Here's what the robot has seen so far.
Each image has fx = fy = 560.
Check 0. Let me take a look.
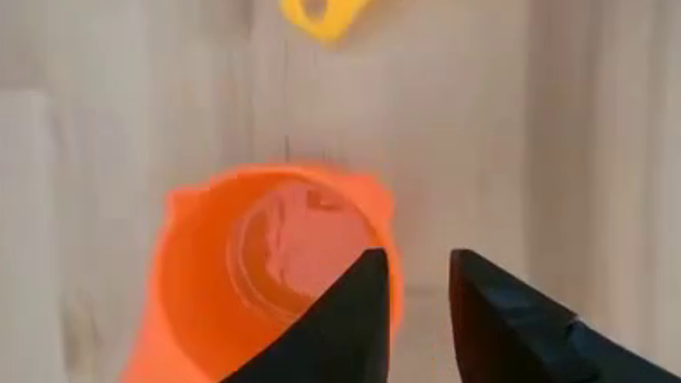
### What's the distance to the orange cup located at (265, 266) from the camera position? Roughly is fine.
241 millimeters

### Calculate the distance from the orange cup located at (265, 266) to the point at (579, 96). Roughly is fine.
146 millimeters

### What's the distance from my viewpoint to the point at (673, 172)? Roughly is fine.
215 millimeters

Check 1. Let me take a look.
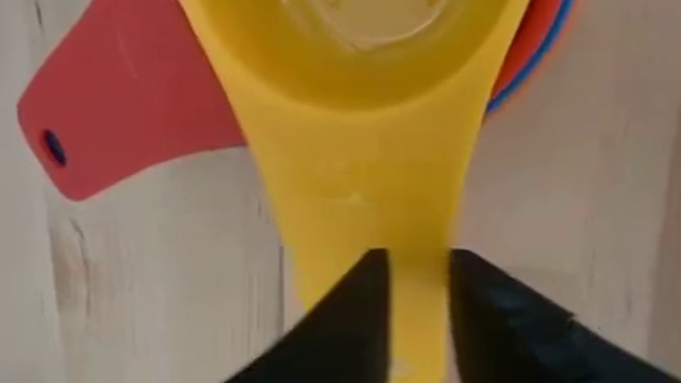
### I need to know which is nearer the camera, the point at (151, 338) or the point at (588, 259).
the point at (588, 259)

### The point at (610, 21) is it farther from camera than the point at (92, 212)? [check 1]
no

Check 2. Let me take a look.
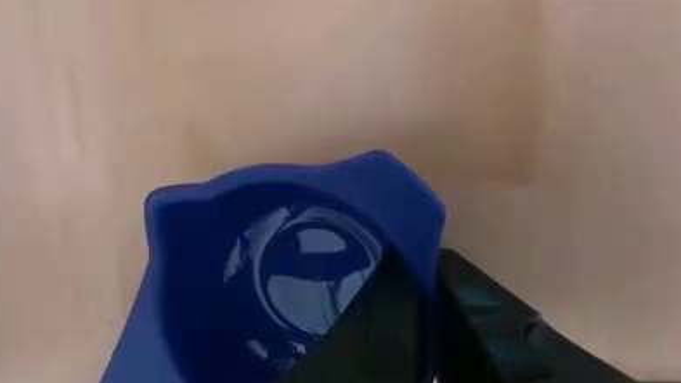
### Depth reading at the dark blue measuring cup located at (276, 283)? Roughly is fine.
113 millimeters

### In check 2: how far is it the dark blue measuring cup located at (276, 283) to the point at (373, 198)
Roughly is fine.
29 millimeters

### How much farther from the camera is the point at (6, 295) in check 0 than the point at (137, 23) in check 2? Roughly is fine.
154 millimeters

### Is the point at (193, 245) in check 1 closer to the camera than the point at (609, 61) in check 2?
no

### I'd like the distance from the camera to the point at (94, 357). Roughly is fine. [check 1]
224 millimeters

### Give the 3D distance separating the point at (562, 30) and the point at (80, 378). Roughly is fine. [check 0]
258 millimeters

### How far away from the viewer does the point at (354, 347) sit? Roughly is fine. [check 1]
67 millimeters

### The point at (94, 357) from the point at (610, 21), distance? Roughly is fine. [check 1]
215 millimeters

